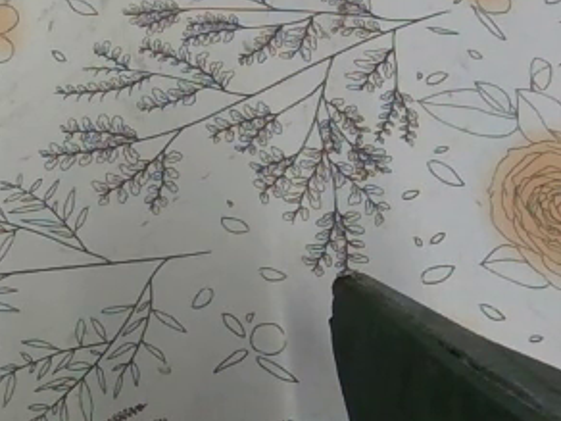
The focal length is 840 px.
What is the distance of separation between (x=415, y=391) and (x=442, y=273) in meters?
0.099

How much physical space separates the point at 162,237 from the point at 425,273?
0.208 feet

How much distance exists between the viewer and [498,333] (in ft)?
0.686

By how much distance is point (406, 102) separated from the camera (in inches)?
9.10

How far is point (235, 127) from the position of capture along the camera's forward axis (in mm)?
219

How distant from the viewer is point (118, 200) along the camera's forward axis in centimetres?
20.4

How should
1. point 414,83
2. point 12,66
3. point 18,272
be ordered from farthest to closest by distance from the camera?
point 414,83, point 12,66, point 18,272

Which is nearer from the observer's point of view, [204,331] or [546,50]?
[204,331]

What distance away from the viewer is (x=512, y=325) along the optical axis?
0.691 feet

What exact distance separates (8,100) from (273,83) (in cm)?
7.0

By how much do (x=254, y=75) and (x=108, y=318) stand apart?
7.7 cm

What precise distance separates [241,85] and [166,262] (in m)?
0.054

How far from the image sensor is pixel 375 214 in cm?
21.6

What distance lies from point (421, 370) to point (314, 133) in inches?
4.56

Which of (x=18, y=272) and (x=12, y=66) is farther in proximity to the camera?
(x=12, y=66)

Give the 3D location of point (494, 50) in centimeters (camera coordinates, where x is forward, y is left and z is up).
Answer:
(24.4, -5.6, 4.4)

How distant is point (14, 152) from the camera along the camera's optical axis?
0.666 ft

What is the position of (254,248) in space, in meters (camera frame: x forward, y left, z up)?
(0.206, 0.007, -0.009)

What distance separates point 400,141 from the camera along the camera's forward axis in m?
0.226

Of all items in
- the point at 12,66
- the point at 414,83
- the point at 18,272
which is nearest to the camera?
the point at 18,272

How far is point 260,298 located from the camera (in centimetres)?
20.1

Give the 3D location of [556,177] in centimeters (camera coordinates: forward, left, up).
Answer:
(23.0, -6.8, 0.8)

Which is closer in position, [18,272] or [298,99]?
[18,272]
